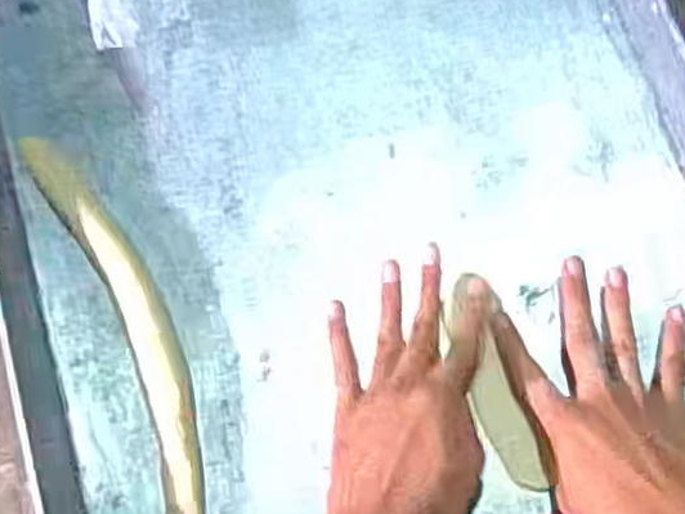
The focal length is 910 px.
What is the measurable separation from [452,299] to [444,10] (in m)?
0.20

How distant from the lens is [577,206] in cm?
55.1

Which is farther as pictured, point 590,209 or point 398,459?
point 590,209

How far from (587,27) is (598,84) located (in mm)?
40

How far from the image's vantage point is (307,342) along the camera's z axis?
0.54m

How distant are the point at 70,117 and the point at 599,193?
1.073 ft

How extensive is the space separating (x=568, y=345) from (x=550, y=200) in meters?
0.10

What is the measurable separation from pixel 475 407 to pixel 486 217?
11.8 cm

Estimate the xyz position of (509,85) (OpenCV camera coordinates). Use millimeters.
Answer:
(107, -108, 582)

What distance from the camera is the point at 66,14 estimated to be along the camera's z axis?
0.59 meters

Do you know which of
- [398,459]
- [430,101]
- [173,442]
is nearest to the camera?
[398,459]

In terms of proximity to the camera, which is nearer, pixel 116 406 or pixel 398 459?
pixel 398 459

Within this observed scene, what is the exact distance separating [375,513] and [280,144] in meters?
0.25

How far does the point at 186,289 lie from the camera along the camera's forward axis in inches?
21.72

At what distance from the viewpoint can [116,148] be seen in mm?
579

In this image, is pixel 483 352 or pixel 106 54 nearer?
pixel 483 352

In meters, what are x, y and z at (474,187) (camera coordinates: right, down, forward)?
(0.082, -0.043, 0.562)

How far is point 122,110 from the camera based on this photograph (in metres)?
0.59

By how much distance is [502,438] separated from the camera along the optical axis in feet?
1.68

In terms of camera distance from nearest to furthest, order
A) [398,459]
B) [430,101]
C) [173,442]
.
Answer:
[398,459]
[173,442]
[430,101]

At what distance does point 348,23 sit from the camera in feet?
1.98

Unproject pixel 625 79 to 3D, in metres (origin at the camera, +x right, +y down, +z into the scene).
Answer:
(0.179, -0.112, 0.568)

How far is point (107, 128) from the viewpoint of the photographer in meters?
0.58
